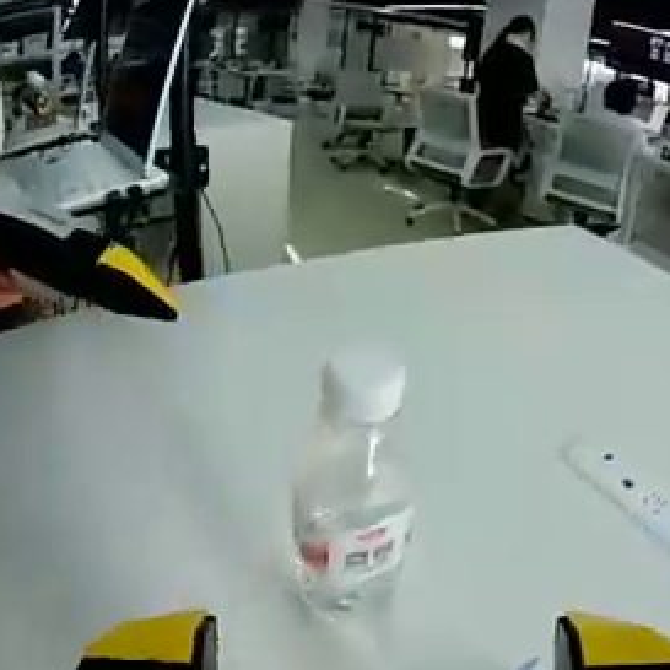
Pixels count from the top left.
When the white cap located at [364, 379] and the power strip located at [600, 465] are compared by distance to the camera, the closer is the white cap.
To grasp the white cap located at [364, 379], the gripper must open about 3.1 cm.
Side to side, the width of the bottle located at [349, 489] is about 5.0 cm.
